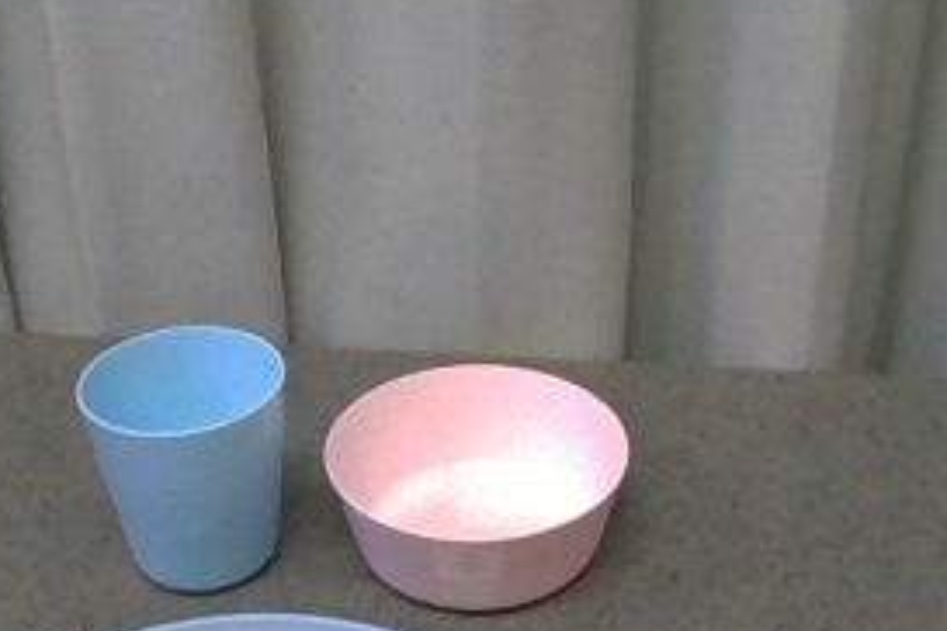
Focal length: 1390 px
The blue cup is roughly 6.8 cm across.
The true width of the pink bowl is 11.4 cm.
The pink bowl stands 4.3 cm high.
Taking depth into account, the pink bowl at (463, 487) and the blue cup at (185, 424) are 11.9 cm apart.
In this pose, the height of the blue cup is 8.4 cm.
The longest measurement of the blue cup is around 10.4 cm.
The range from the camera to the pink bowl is 59.3 cm.
